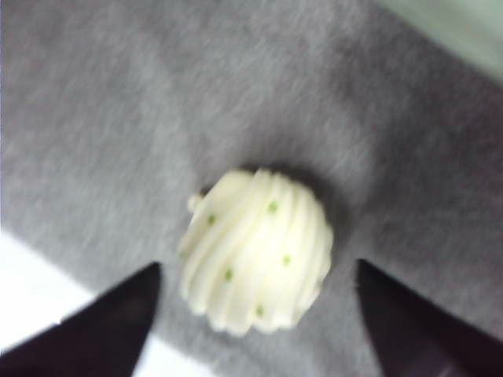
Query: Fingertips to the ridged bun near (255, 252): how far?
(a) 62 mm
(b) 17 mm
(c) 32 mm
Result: b
